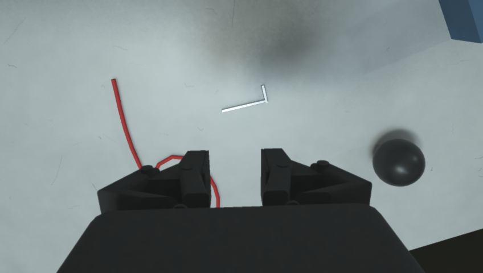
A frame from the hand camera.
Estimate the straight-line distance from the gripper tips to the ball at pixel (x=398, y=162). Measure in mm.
164mm

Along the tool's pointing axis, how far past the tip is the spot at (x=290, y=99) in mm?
133mm

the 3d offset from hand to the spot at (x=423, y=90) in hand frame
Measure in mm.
Right: 157mm, up: 9mm, forward: 129mm

